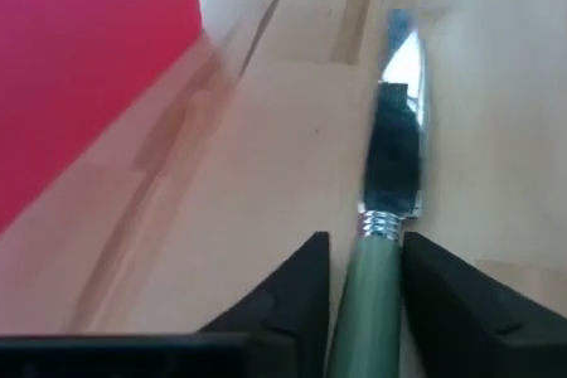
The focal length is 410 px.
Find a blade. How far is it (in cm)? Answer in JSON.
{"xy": [397, 125], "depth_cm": 10.6}
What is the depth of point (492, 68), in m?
0.119
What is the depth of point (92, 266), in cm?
9.0
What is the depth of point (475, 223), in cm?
9.1
